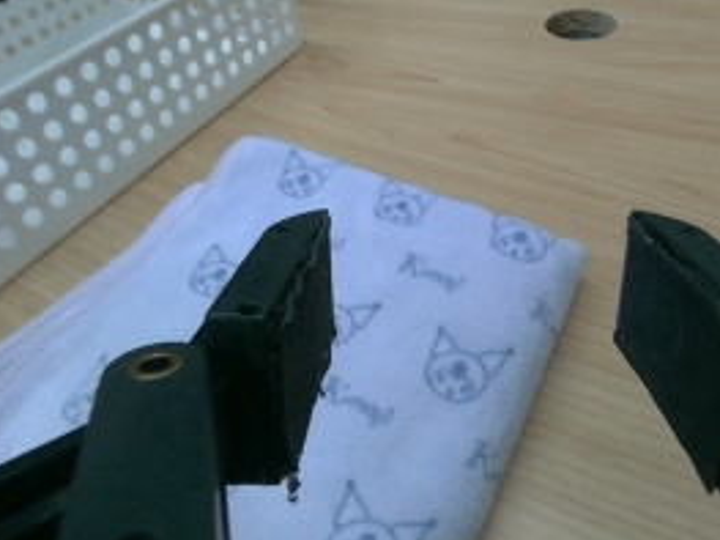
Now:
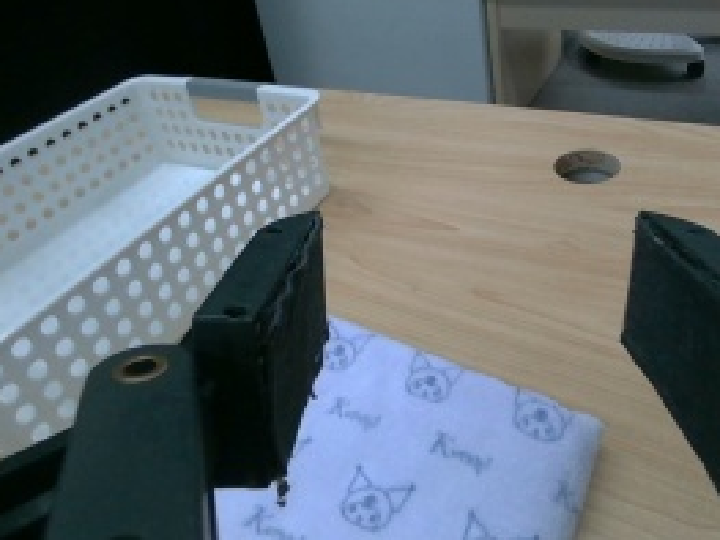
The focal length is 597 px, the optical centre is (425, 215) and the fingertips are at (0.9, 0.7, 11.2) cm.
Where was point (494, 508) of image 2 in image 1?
[465, 323]
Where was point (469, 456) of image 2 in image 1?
[441, 276]
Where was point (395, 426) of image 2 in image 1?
[361, 247]
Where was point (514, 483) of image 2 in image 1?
[489, 300]
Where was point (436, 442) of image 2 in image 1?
[405, 263]
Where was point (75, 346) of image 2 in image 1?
[10, 167]
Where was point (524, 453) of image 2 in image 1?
[501, 272]
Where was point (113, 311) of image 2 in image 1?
[55, 135]
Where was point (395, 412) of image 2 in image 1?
[362, 235]
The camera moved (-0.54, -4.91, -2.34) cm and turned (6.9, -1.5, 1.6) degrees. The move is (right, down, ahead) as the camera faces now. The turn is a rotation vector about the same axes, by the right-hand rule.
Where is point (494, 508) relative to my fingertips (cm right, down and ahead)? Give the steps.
Same point in image 1: (465, 323)
Lens distortion: small
Without the rotation = (465, 323) rotated by (-6.9, 1.5, -1.6) degrees = (486, 398)
Parallax in y = 398 - 508 = -110 px
Pixels from centre = 398 - 215 = 183 px
Depth = (focal length × move down - pixels from centre × move ahead) / parallax = (597 × (-4.91) - 183 × (-2.34)) / (-110) = (-2931.27 - (-428.22)) / (-110) = -2503.05 / (-110) = 22.8 cm
Right of the camera = (x - centre x) × depth / focal length = (494 - 425) × 22.8 / 597 = 2.6 cm
Down from the camera = (y - centre y) × depth / focal length = (508 - 215) × 22.8 / 597 = 11.2 cm
From the fingertips = (right, down, depth) - fingertips = (2.6, 11.2, 22.8) - (0.9, 0.7, 11.2) = (1.7, 10.5, 11.6) cm
Between the fingers? no
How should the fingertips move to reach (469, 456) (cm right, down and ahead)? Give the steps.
Same point in image 1: (441, 276)
Lens distortion: small
Without the rotation = (441, 276) rotated by (-6.9, 1.5, -1.6) degrees = (460, 349)
Parallax in y = 349 - 456 = -107 px
Pixels from centre = 349 - 215 = 134 px
Depth = (focal length × move down - pixels from centre × move ahead) / parallax = (597 × (-4.91) - 134 × (-2.34)) / (-107) = (-2931.27 - (-313.56)) / (-107) = -2617.71 / (-107) = 24.5 cm
Right of the camera = (x - centre x) × depth / focal length = (469 - 425) × 24.5 / 597 = 1.8 cm
Down from the camera = (y - centre y) × depth / focal length = (456 - 215) × 24.5 / 597 = 9.9 cm
From the fingertips = (right, down, depth) - fingertips = (1.8, 9.9, 24.5) - (0.9, 0.7, 11.2) = (0.9, 9.2, 13.3) cm
Between the fingers? no
